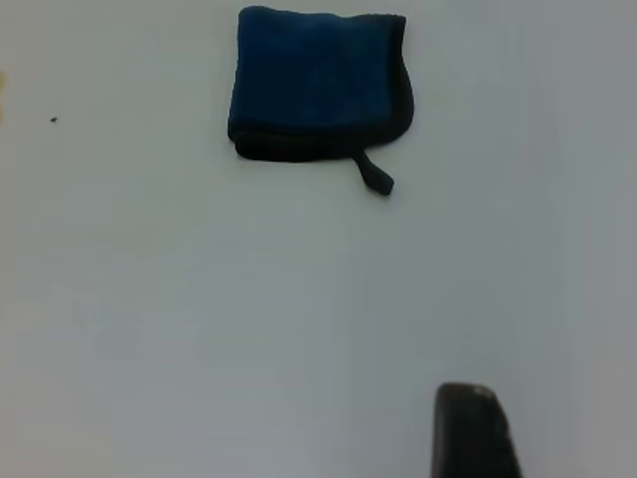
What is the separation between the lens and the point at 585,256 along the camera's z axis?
1.760 feet

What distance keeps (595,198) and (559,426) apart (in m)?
0.147

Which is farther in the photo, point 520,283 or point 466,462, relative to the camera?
point 520,283

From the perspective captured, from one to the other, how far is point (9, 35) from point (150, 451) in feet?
1.029

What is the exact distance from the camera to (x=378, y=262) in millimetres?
534

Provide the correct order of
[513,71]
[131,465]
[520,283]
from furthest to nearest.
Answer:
1. [513,71]
2. [520,283]
3. [131,465]

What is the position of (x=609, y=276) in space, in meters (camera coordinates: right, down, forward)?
(0.166, 0.021, 0.531)

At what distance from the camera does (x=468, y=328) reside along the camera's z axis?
1.683 ft

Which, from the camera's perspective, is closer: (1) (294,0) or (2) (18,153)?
(2) (18,153)

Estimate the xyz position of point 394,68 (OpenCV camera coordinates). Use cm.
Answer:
(5.0, -11.2, 59.3)

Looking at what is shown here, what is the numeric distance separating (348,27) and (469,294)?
0.202 metres

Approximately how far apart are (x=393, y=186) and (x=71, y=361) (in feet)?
0.705

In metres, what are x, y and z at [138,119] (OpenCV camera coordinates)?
(-0.116, -0.078, 0.584)

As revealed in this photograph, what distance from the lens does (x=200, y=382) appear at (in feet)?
1.628

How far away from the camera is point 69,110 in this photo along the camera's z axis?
1.929 feet

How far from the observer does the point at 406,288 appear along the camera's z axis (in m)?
0.526

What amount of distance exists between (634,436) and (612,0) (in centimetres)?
31.2

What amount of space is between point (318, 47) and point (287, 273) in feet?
0.530

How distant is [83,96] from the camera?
1.945 feet

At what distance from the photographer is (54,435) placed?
48.1 cm

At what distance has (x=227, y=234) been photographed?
0.542 m

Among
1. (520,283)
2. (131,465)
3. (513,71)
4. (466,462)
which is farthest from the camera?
(513,71)

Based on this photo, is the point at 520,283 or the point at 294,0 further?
the point at 294,0
